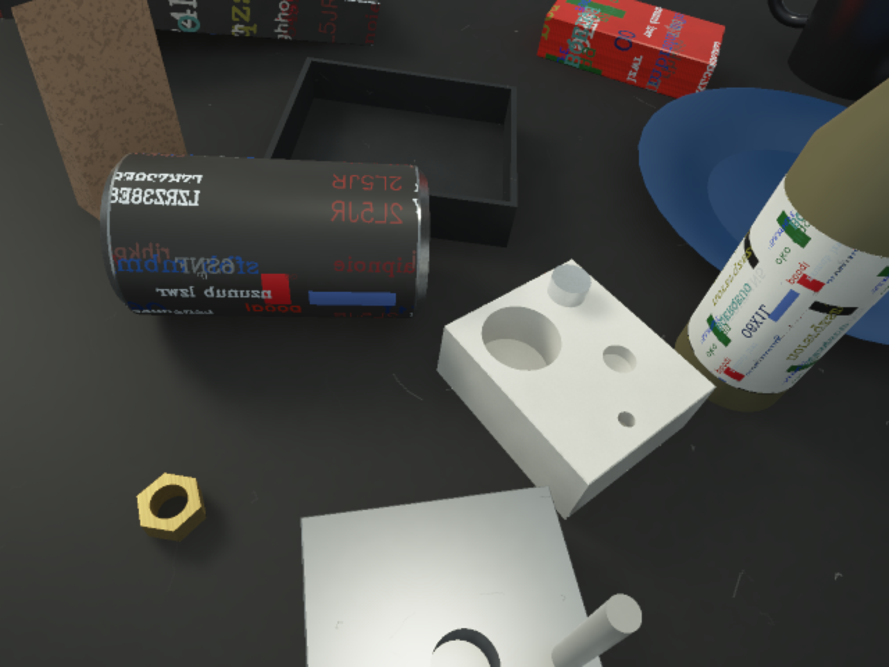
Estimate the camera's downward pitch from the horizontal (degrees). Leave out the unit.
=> 51
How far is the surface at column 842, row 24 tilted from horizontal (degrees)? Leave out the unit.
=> 87
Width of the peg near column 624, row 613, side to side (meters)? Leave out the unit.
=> 0.008
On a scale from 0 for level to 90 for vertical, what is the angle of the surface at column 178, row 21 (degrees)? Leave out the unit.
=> 90
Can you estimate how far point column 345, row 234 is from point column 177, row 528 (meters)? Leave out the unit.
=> 0.119
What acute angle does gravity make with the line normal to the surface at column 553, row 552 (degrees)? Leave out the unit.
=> 0
